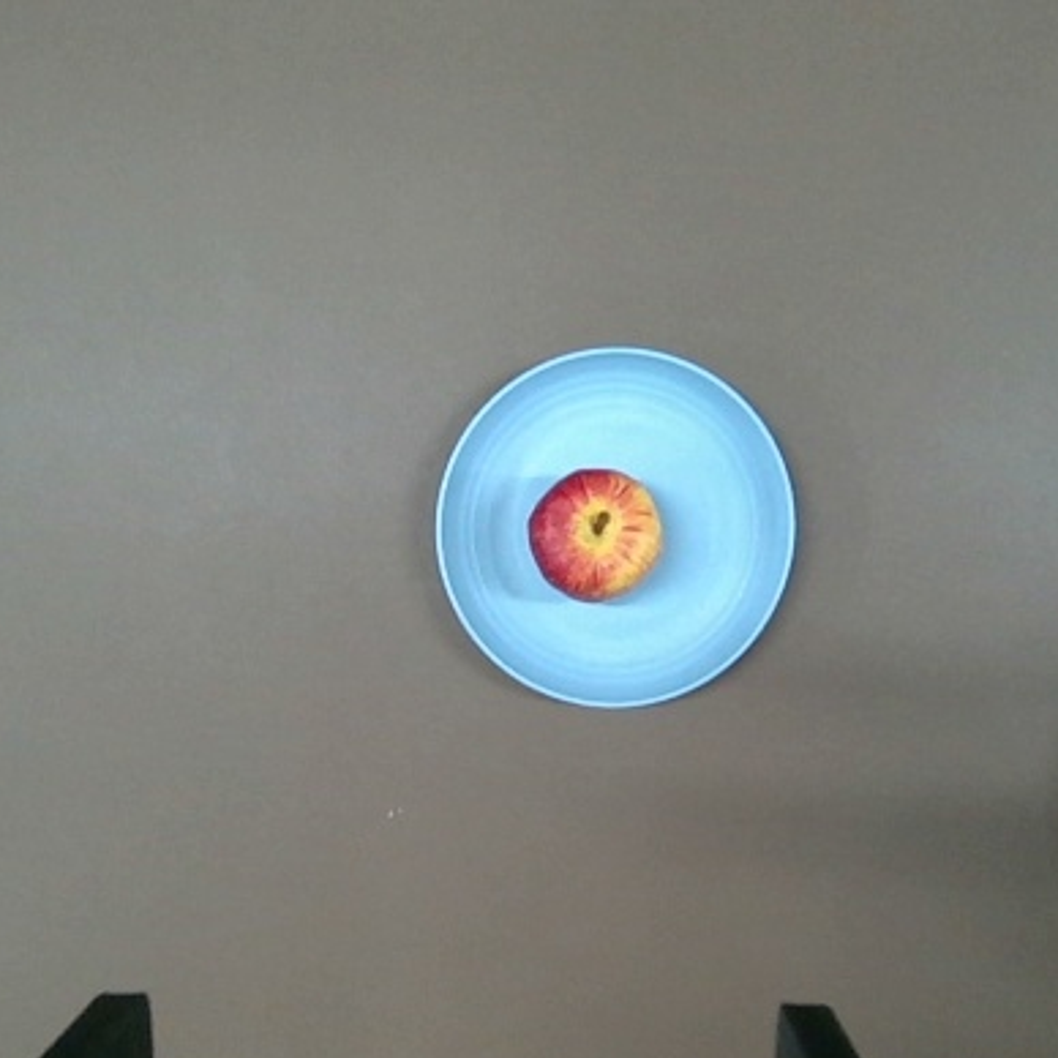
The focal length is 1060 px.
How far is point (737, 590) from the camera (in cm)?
60.1
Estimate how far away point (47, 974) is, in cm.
66.2
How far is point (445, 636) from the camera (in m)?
0.62
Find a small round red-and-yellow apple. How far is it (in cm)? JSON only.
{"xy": [593, 524], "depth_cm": 55.0}
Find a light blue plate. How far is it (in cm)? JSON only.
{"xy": [647, 415], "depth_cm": 59.7}
